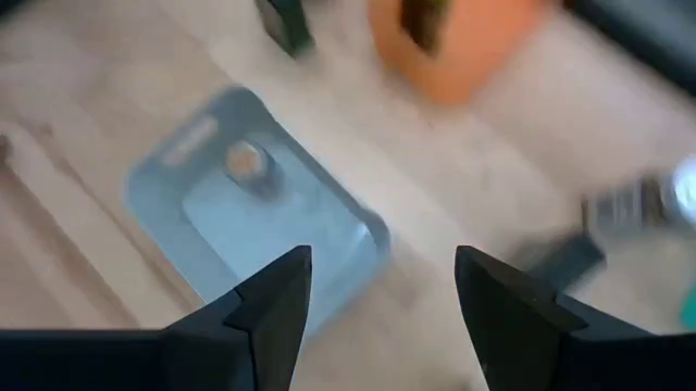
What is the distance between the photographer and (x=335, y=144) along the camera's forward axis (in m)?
0.36

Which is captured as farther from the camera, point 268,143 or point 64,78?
point 64,78

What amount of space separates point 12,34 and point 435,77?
0.48 m

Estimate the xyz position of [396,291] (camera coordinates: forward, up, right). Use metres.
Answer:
(0.329, -0.089, 0.044)

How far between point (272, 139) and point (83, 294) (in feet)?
0.79

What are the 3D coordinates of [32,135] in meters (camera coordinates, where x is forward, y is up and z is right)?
(0.379, 0.067, -0.346)

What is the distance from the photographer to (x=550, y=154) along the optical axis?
0.35 meters

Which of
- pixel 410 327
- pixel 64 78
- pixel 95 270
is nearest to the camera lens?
pixel 410 327

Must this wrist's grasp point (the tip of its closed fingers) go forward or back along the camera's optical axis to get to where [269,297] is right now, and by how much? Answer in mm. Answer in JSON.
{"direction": "back", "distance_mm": 39}

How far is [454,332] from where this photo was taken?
31.8cm

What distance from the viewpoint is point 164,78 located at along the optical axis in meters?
0.39

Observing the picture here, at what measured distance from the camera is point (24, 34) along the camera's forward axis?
0.41 meters

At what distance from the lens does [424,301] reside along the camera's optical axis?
32.6 centimetres

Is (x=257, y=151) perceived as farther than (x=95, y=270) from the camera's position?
No

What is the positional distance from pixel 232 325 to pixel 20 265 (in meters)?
0.43

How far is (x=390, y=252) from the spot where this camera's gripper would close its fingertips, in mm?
233

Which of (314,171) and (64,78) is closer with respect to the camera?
(314,171)

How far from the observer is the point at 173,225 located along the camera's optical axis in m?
0.32

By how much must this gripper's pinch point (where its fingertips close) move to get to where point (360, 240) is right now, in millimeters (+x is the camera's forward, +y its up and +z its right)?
(229, -23, 0)

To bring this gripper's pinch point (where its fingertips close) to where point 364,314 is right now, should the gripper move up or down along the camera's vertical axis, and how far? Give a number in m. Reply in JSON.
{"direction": "down", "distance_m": 0.091}

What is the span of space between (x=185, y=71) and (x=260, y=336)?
39.9 centimetres

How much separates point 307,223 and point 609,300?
28.8 cm

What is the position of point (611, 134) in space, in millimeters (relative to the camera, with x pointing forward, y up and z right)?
(347, 63, 261)

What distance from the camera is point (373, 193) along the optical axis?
13.72 inches

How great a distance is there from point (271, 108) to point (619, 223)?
0.33m

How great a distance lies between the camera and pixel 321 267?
33.5 cm

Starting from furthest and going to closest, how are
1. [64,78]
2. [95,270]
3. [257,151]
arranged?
[64,78], [95,270], [257,151]
